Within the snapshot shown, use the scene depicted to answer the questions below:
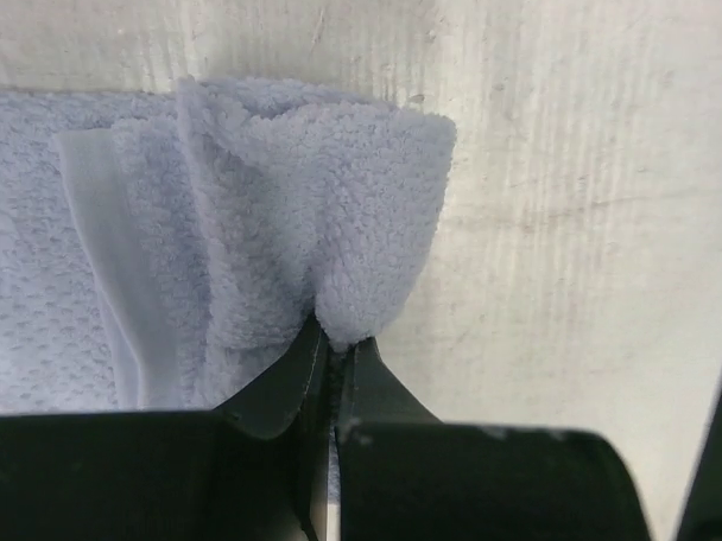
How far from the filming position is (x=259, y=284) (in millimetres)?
126

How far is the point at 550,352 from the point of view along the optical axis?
185 mm

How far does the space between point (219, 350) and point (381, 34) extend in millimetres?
102

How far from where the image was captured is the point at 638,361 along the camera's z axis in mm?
196

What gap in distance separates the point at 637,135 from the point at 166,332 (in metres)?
0.17

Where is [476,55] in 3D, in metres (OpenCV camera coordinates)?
(0.035, -0.064, 0.140)

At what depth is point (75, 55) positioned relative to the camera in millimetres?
118

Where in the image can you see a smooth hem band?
(99,224)

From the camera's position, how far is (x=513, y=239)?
0.16 meters

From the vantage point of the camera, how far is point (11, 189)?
0.12 meters

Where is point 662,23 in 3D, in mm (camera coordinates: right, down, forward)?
(96, -79, 149)

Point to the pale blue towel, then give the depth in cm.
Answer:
[336, 189], 11.6 cm

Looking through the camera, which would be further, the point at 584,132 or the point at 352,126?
the point at 584,132

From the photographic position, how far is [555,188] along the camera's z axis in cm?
16.0

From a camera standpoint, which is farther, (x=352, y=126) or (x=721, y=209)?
(x=721, y=209)

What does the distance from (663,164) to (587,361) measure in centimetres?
8.0

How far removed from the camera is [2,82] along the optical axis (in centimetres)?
11.7

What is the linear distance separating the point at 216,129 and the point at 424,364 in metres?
0.11

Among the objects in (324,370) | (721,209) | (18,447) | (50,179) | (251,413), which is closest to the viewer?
(18,447)
